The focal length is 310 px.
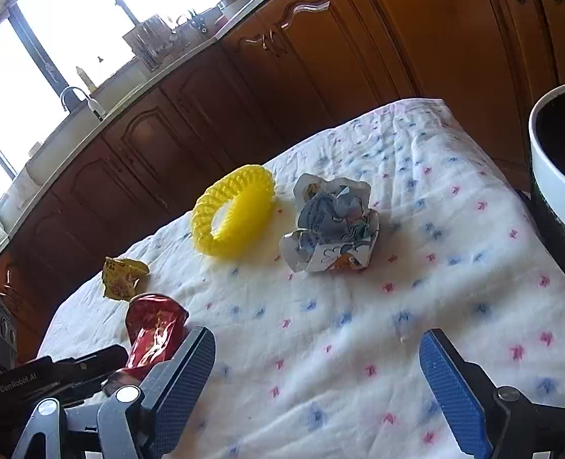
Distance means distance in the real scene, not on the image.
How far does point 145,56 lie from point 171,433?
182.4cm

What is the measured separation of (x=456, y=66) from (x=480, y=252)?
0.592 metres

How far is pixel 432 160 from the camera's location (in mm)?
217

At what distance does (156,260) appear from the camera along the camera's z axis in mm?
397

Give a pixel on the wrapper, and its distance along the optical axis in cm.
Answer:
(333, 228), 18.3 cm

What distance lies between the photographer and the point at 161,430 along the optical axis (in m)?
0.068

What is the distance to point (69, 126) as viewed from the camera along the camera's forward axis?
142.6 cm

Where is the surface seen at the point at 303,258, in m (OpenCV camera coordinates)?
(0.014, 0.019, 0.204)

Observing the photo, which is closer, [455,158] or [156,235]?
[455,158]

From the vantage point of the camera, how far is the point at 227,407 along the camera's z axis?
171mm

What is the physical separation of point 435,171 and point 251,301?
16.9 centimetres

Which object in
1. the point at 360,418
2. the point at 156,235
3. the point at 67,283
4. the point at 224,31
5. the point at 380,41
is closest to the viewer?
the point at 360,418

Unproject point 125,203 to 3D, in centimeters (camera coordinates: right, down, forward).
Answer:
(-72.9, -12.8, 131.1)

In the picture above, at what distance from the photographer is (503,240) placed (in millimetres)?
133

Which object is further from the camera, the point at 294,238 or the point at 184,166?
the point at 184,166

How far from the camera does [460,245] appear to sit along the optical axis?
0.153 meters

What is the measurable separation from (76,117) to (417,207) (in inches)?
74.70

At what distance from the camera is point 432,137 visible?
9.46 inches
